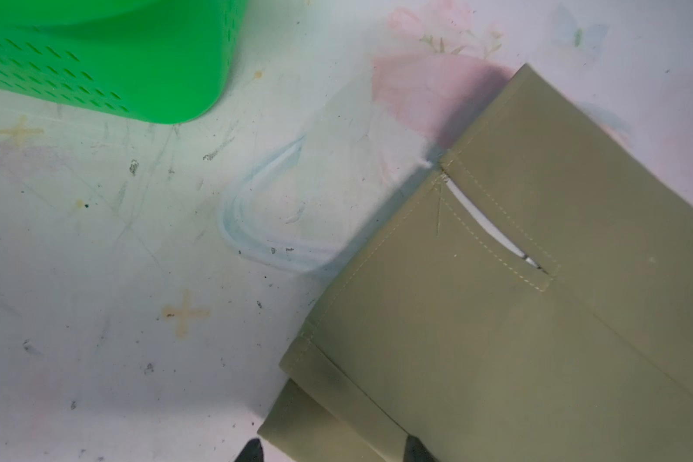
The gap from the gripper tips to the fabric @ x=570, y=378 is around 14 cm.
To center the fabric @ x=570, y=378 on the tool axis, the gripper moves 13 cm right and 3 cm down.
